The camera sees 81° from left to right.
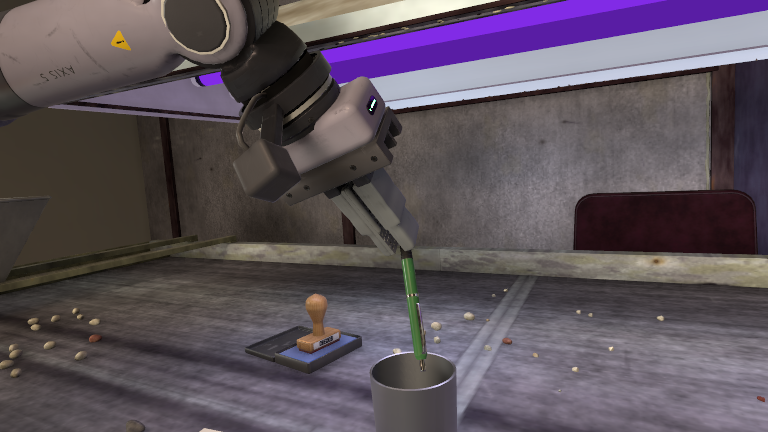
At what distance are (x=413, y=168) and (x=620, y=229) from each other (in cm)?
76.2

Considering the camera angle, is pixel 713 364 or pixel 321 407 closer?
pixel 321 407

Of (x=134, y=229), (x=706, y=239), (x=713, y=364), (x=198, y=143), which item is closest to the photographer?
(x=713, y=364)

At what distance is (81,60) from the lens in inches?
10.71

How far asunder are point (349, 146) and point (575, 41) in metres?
0.383

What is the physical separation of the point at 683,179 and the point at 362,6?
1.344 m

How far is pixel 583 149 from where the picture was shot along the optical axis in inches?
58.15

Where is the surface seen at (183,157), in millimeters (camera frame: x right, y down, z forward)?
(-1070, -312, 2388)

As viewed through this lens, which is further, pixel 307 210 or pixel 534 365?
pixel 307 210

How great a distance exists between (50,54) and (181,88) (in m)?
0.470

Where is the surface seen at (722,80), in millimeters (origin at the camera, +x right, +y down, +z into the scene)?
(962, -385, 1272)

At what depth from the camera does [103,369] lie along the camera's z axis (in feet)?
2.139

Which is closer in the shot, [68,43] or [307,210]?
[68,43]

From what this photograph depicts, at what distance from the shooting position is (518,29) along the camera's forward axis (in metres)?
0.552

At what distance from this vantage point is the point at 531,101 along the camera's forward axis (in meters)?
1.535

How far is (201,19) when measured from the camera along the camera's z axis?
0.802 ft

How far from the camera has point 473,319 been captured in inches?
29.72

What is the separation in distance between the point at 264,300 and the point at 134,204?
1982 mm

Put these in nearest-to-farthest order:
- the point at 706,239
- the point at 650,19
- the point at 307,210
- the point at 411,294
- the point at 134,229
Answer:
the point at 411,294, the point at 650,19, the point at 706,239, the point at 307,210, the point at 134,229

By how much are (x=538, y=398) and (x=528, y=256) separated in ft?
1.812

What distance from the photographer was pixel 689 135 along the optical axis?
1338 millimetres

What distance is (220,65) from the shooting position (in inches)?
10.70

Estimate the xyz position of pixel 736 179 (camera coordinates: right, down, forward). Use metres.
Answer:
(1.025, -0.106, 1.301)
